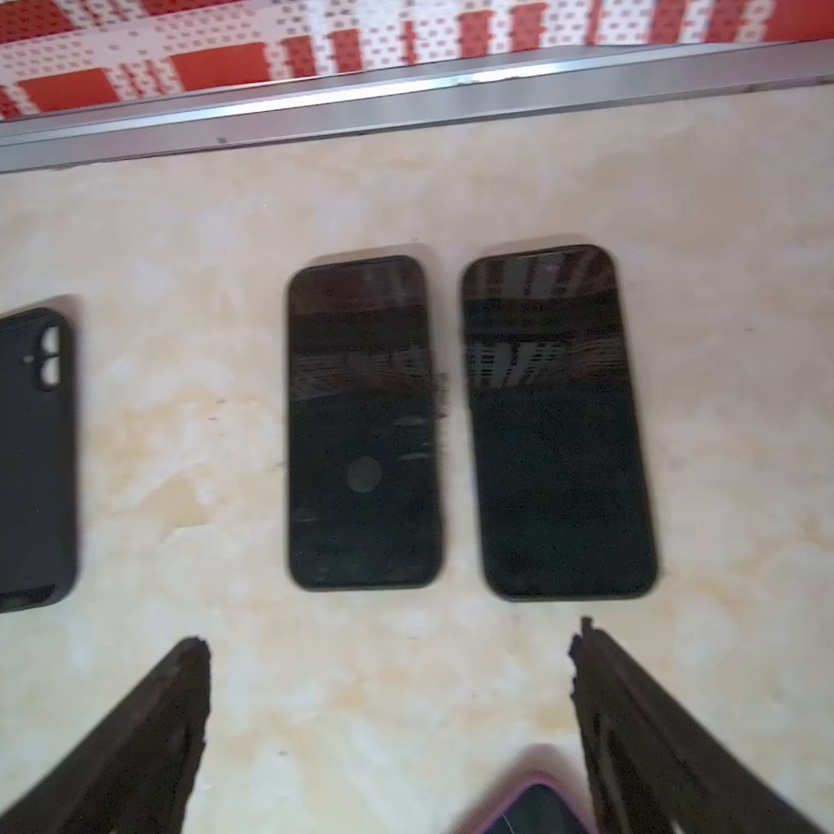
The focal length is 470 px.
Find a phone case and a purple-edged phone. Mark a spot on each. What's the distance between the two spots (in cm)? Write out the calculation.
Phone case: pixel (10, 502), depth ≈ 25.0 cm
Purple-edged phone: pixel (538, 809), depth ≈ 18.0 cm
Offset in the image plane ≈ 27.9 cm
Depth offset = 25.0 − 18.0 = 7.0 cm
Total distance = √(offset in the image plane² + depth offset²) = √(27.9² + 7.0²) = 28.8 cm
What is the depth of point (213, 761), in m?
0.21
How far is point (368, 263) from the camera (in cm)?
23.7
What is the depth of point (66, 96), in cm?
33.3
